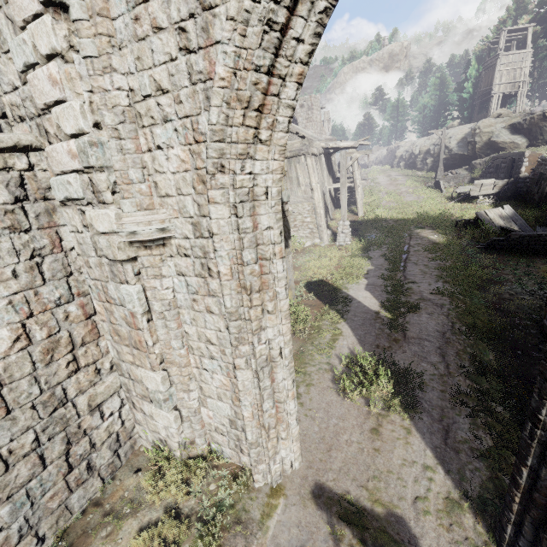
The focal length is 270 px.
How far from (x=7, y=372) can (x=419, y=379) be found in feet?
25.6

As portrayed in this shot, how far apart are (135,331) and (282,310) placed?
2597mm

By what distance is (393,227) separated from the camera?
16.2m

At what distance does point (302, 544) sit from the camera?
4.10 m

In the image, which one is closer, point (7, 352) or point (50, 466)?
point (7, 352)

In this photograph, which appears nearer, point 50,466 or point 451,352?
point 50,466

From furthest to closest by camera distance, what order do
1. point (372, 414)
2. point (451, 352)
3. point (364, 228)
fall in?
point (364, 228), point (451, 352), point (372, 414)

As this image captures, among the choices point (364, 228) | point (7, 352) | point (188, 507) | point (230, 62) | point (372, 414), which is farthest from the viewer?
point (364, 228)

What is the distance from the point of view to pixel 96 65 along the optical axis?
11.2 ft

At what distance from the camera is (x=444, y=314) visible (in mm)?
8367

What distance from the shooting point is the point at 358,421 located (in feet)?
18.8

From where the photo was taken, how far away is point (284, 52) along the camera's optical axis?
2.73 m

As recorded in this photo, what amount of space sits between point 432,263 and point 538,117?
2385cm

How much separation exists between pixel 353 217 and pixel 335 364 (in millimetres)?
14482

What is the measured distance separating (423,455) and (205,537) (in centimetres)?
399

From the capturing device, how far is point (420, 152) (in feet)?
119

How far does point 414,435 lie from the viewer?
5.32 metres

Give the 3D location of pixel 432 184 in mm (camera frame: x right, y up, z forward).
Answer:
(14764, 8317, 25469)

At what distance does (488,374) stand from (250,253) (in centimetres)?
656

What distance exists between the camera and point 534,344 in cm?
700

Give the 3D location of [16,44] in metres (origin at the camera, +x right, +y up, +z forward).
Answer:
(-3.32, 2.96, 3.53)

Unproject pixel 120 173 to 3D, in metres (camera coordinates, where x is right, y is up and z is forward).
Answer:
(-2.13, 1.39, 3.82)

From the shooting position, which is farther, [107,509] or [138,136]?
[107,509]
